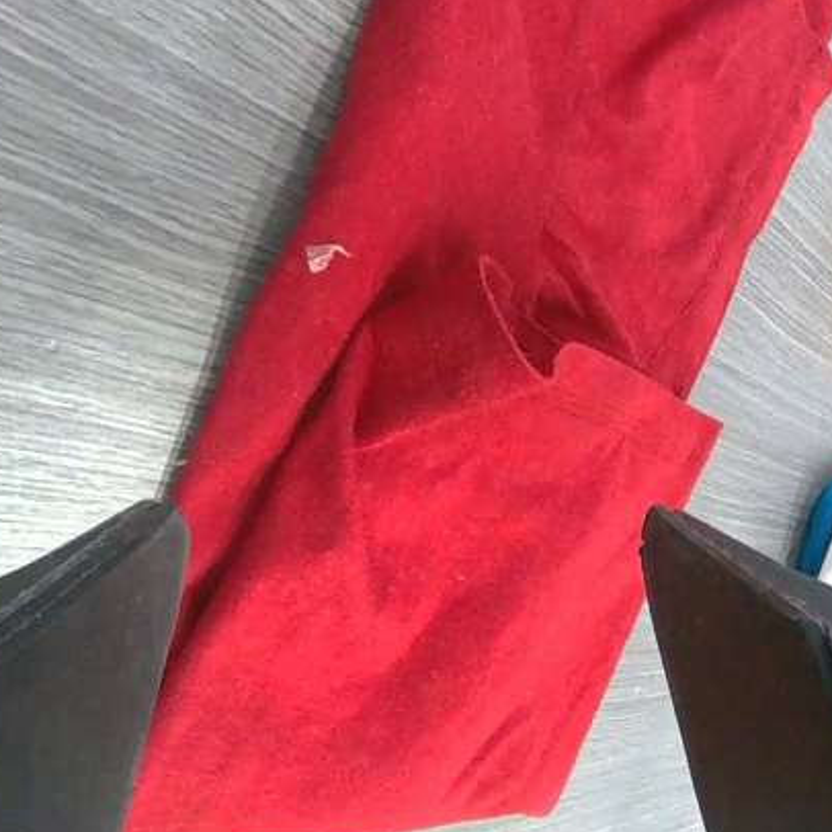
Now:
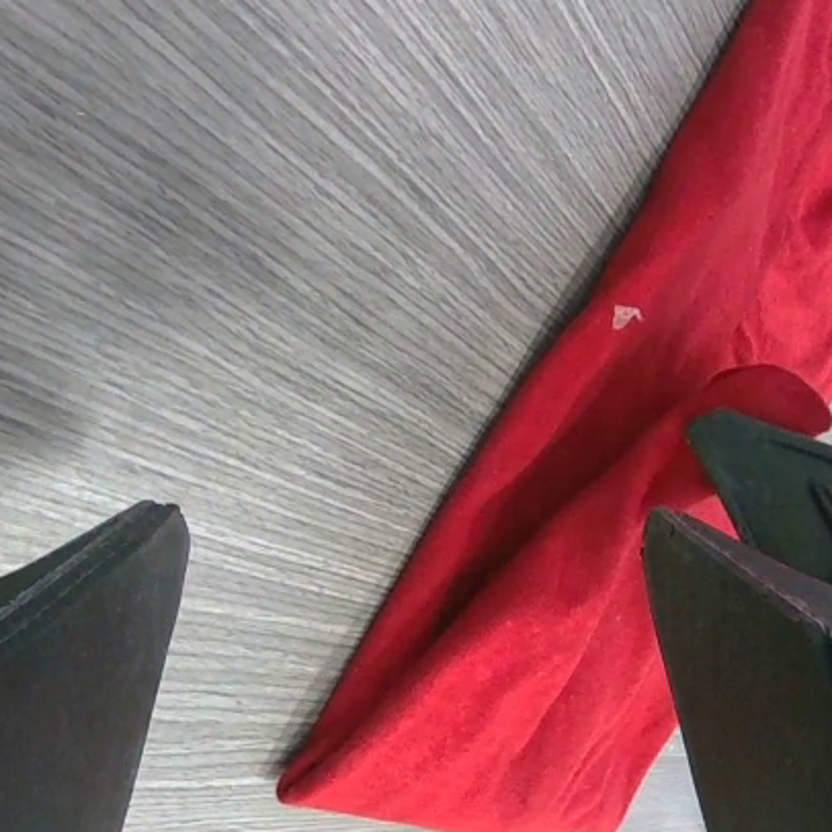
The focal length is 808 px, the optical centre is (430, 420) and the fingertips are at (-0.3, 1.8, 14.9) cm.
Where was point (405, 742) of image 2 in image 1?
[190, 743]
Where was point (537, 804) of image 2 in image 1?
[421, 793]
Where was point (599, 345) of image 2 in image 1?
[301, 293]
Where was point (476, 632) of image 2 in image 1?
[229, 604]
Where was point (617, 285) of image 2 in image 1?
[306, 222]
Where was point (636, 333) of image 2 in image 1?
[354, 267]
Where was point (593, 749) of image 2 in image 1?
[500, 728]
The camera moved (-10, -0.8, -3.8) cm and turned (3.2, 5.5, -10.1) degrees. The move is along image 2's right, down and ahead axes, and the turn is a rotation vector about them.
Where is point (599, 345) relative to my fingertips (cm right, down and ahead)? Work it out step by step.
Same point in image 1: (301, 293)
Lens distortion: small
With the camera's turn undone = (301, 293) rotated by (-3.2, -5.5, 10.1) degrees = (243, 309)
Parallax in x = 243 - 599 = -356 px
Pixels from centre = 243 - 430 = -187 px
Depth = (focal length * move right - pixels from centre * move ahead) / parallax = (808 * (-10) - (-187) * (-3.8)) / (-356) = (-8080 - 710.6) / (-356) = -8790.6 / (-356) = 24.7 cm
Right of the camera = (x - centre x) * depth / focal length = (599 - 430) * 24.7 / 808 = 5.2 cm
Down from the camera = (y - centre y) * depth / focal length = (345 - 420) * 24.7 / 808 = -2.3 cm
From the fingertips = (right, down, depth) - fingertips = (5.2, -2.3, 24.7) - (-0.3, 1.8, 14.9) = (5.5, -4.1, 9.8) cm
If I closed now, would that point be between the fingertips? no
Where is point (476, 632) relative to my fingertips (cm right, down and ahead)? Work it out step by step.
Same point in image 1: (229, 604)
Lens distortion: small
With the camera's turn undone = (229, 604) rotated by (-3.2, -5.5, 10.1) degrees = (106, 611)
Parallax in x = 106 - 476 = -370 px
Pixels from centre = 106 - 430 = -324 px
Depth = (focal length * move right - pixels from centre * move ahead) / parallax = (808 * (-10) - (-324) * (-3.8)) / (-370) = (-8080 - 1231.2) / (-370) = -9311.2 / (-370) = 25.2 cm
Right of the camera = (x - centre x) * depth / focal length = (476 - 430) * 25.2 / 808 = 1.4 cm
Down from the camera = (y - centre y) * depth / focal length = (632 - 420) * 25.2 / 808 = 6.6 cm
From the fingertips = (right, down, depth) - fingertips = (1.4, 6.6, 25.2) - (-0.3, 1.8, 14.9) = (1.7, 4.8, 10.3) cm
If I closed now, would that point be between the fingertips? no
